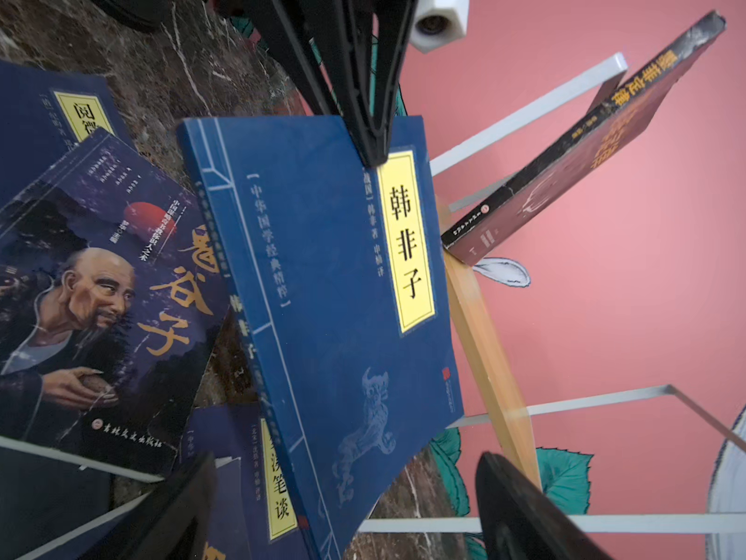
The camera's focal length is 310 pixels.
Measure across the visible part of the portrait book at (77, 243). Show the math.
Actual size ~ 21.9 cm
Edges: (29, 451), (104, 130)
Size in the image = sqrt((104 - 29)**2 + (451 - 130)**2) = 330 px
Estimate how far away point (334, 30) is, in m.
0.115
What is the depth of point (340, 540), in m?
0.144
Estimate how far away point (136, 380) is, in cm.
20.4
